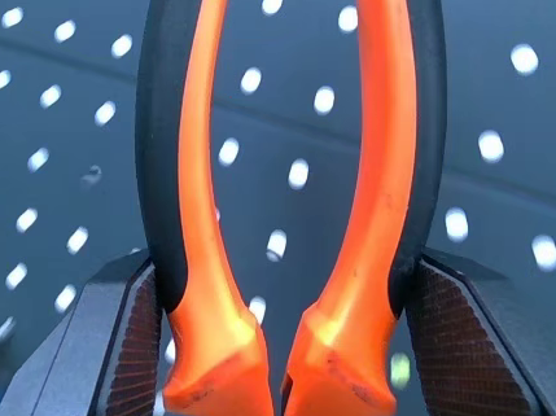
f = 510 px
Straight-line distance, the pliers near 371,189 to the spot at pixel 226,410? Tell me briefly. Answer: My estimate is 4 cm.
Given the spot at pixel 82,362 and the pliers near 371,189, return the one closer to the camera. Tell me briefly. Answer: The spot at pixel 82,362.
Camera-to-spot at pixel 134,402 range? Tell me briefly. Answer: Depth: 7 cm.
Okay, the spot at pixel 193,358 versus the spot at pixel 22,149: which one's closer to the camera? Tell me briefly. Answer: Going with the spot at pixel 193,358.
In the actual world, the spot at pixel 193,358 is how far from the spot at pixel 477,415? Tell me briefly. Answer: ~4 cm
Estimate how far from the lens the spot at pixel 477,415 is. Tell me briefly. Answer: 7 cm from the camera.
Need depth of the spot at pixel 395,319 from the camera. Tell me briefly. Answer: 9 cm, roughly.
